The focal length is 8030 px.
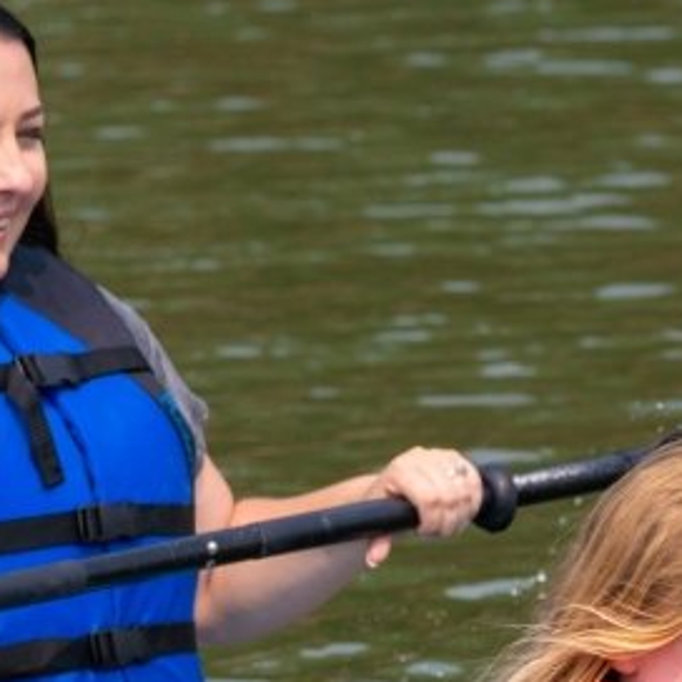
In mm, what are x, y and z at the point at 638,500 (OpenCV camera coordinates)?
(346, 185, 9356)

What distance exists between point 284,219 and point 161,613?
8.88 meters

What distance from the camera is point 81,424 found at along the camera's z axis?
1127 centimetres

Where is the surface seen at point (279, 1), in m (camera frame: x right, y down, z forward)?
(-0.19, -1.05, 24.93)

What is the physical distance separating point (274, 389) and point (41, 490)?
627cm

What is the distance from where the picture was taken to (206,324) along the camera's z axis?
60.4ft

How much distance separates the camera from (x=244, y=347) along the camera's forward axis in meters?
18.0

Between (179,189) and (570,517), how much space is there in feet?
13.9

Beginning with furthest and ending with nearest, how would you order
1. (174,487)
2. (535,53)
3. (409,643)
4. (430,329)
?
(535,53) → (430,329) → (409,643) → (174,487)

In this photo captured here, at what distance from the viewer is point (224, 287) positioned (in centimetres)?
1896

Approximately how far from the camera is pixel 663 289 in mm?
19048

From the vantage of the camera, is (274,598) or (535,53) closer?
(274,598)

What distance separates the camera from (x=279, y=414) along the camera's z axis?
17.1 metres

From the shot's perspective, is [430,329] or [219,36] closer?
[430,329]

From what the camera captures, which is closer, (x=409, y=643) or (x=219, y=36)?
(x=409, y=643)

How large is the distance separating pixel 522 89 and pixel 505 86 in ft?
0.26

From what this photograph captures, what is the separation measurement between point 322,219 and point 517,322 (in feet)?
5.87

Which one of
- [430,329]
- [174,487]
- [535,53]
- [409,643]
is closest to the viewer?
[174,487]

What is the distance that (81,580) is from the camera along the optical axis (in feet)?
34.9

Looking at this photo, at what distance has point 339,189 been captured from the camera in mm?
20868

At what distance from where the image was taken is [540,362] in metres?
18.0

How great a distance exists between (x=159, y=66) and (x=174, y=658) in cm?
1206

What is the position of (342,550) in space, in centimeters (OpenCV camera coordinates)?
(0, 30, 1143)
